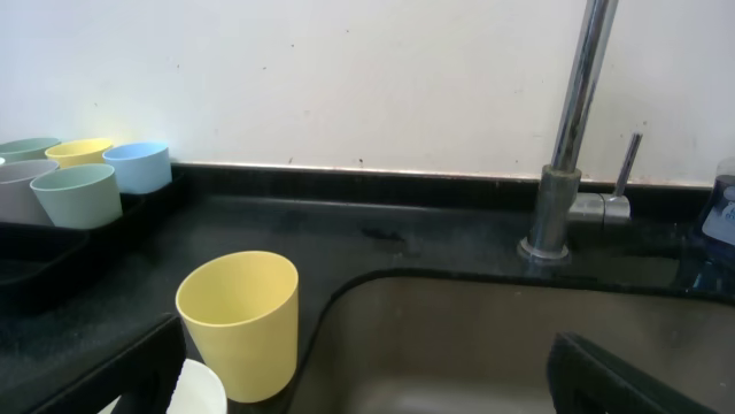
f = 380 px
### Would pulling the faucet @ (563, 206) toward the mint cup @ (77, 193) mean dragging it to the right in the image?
no

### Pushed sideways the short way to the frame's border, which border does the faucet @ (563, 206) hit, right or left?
right

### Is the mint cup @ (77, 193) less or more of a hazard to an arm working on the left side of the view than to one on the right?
more

